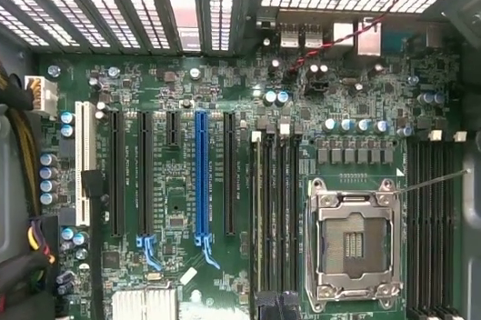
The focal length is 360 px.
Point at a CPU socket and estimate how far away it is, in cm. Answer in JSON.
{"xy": [353, 226], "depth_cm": 27.5}
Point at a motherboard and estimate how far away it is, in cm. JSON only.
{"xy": [254, 171], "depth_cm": 26.8}
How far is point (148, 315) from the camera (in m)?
0.255
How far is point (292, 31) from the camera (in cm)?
25.7
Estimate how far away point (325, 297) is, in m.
0.272
